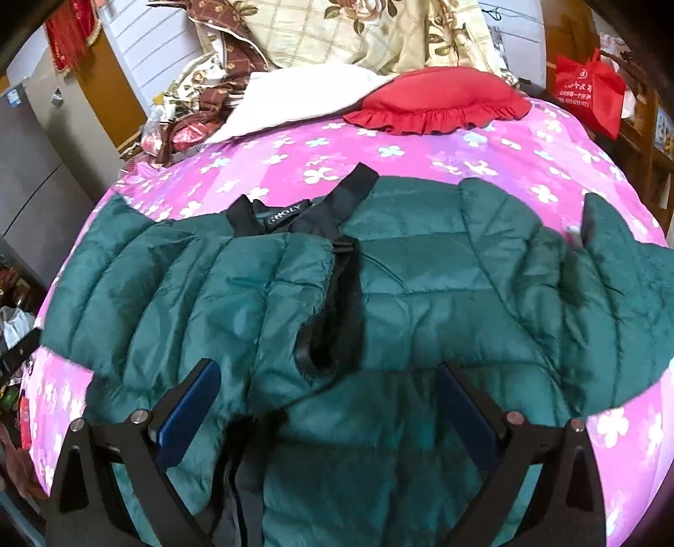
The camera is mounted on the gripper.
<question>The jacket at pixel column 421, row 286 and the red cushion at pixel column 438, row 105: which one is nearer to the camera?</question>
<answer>jacket</answer>
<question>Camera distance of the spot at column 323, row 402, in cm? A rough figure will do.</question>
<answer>14</answer>
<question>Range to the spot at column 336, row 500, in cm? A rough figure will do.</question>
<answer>10</answer>
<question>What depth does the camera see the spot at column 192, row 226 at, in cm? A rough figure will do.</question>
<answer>28</answer>
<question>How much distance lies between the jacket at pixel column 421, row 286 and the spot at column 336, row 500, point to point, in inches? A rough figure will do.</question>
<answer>6</answer>
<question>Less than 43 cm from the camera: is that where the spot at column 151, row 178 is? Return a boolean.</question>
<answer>False</answer>
